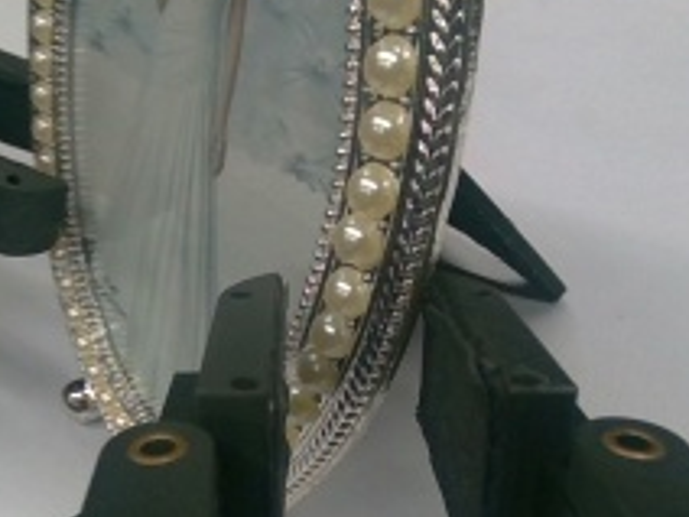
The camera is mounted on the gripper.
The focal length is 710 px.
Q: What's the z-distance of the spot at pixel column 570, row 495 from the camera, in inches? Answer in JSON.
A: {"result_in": 2.8}
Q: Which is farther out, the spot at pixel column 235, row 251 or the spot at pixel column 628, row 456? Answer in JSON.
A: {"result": "spot at pixel column 235, row 251"}
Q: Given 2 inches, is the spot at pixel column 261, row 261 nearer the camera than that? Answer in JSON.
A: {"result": false}
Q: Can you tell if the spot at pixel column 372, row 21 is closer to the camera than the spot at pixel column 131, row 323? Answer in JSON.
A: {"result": true}
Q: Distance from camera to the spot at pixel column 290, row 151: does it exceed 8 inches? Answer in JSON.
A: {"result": false}
